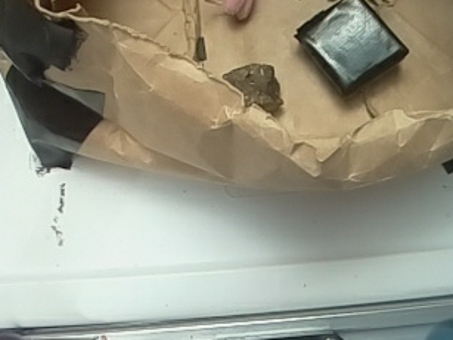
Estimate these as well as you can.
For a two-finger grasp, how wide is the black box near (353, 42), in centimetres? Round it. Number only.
4
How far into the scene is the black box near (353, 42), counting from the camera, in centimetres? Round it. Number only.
26
